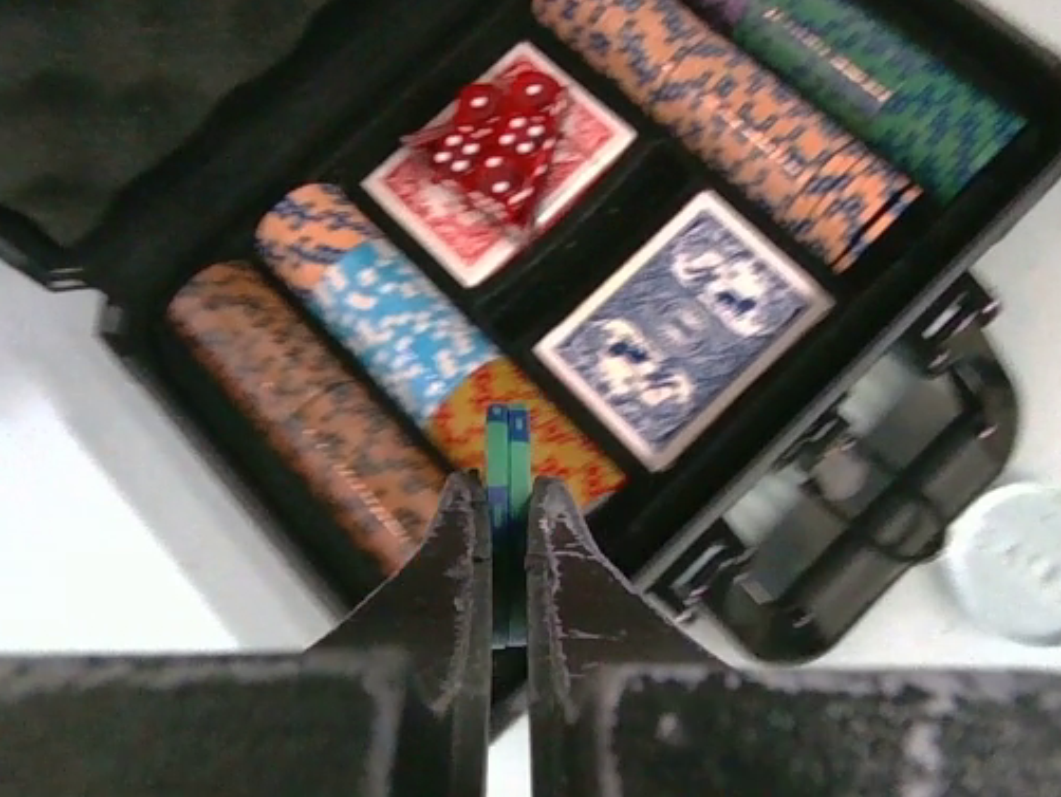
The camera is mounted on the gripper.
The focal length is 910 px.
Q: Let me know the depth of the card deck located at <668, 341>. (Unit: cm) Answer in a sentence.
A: It's 33.3 centimeters away.
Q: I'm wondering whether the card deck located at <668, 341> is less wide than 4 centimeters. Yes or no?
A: no
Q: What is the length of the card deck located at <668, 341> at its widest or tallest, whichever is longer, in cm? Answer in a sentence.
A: It measures roughly 9.0 centimeters.
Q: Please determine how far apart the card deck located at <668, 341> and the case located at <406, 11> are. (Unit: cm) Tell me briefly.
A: Around 16.4 centimeters, point to point.
